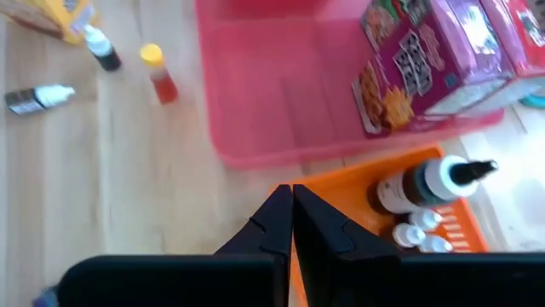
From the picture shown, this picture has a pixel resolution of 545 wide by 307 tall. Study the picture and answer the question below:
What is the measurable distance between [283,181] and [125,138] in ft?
0.493

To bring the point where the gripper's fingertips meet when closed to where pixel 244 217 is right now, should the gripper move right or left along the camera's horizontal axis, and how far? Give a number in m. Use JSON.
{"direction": "left", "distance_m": 0.034}

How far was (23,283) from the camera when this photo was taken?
0.209 metres

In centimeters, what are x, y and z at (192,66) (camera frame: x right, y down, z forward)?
(-8.1, -8.8, 28.7)

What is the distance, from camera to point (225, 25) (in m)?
0.304

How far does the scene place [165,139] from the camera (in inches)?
10.20

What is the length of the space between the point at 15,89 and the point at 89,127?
7.7 centimetres

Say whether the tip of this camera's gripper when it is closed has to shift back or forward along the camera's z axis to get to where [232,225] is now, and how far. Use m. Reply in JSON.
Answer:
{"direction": "forward", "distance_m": 0.135}

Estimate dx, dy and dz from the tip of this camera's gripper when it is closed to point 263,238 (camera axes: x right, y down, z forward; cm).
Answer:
(-1.2, 0.2, -4.4)

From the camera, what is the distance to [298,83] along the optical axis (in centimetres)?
29.7

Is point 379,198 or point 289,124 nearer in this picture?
point 379,198

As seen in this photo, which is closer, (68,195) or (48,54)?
(68,195)

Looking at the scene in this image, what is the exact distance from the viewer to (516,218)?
0.285 meters

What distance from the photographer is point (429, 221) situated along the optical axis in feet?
0.729

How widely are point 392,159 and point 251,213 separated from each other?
12.7cm

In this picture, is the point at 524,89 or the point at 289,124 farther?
the point at 289,124

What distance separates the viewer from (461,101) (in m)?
0.194

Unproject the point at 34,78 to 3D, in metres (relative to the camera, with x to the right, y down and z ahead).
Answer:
(-0.223, -0.068, 0.259)

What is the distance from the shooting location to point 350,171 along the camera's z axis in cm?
21.9

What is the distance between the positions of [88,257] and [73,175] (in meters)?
0.070

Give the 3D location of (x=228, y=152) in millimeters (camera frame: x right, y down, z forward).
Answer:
(-41, 1, 263)

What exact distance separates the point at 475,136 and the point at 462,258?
13.46 inches

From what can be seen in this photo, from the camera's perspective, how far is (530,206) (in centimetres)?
29.1

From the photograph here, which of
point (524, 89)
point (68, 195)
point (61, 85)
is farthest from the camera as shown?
point (61, 85)

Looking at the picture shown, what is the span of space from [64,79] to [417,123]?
0.322 meters

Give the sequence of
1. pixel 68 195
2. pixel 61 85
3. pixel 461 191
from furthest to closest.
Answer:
pixel 61 85 > pixel 68 195 > pixel 461 191

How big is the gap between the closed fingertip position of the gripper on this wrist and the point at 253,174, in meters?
0.154
